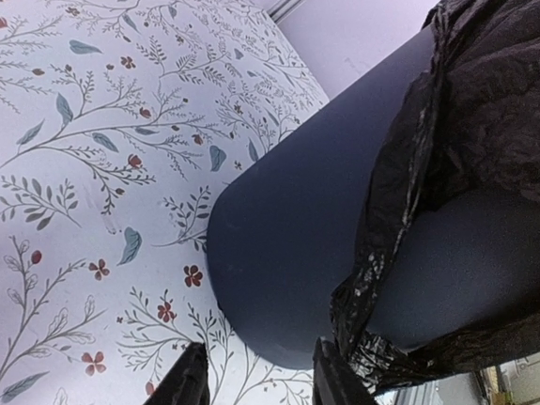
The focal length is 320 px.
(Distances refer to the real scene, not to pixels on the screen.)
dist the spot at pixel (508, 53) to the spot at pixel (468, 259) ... 0.08 m
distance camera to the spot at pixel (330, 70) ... 0.71 m
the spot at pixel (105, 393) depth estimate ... 0.13 m
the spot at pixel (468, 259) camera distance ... 0.11 m
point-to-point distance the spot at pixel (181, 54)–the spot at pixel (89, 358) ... 0.32 m
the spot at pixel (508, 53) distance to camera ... 0.09 m
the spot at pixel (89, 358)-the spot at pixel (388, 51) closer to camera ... the spot at pixel (89, 358)
